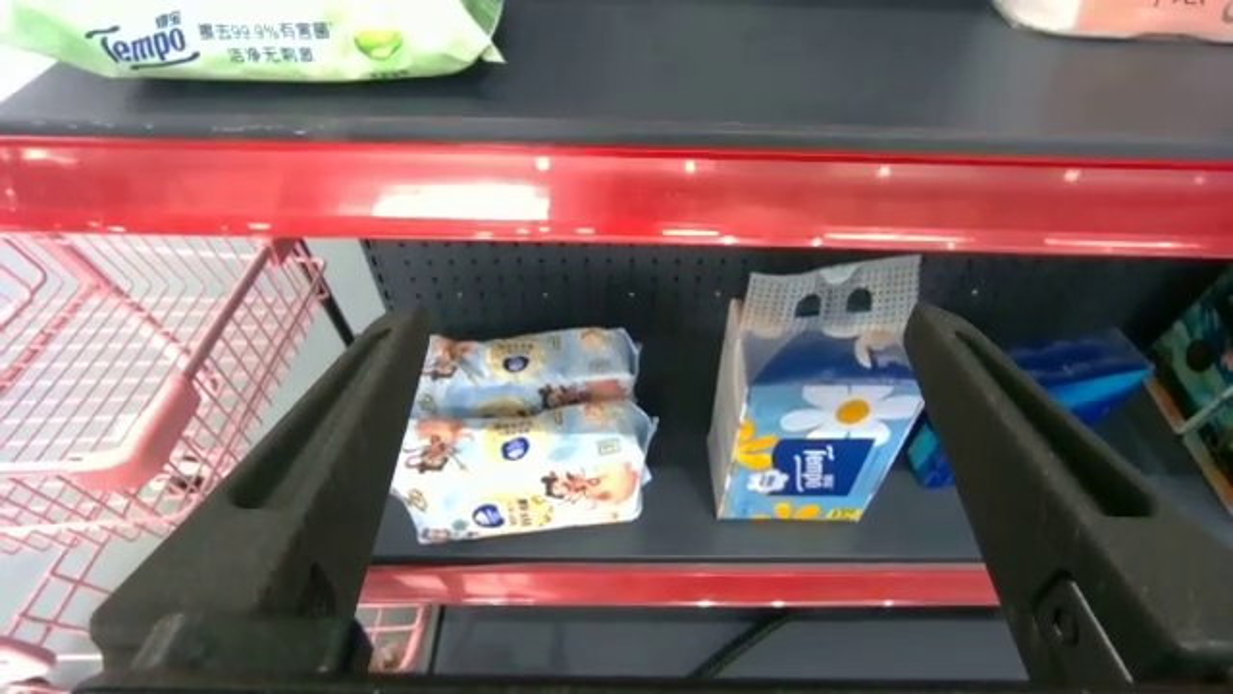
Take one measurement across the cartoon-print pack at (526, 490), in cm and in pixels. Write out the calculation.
Physical size ≈ 10.4 cm
Opposite edges: (519, 417), (530, 530)
Size in pixels = √((530 − 519)² + (530 − 417)²) = 114 px
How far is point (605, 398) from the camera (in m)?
0.604
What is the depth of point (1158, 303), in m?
0.702
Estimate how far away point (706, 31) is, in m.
0.336
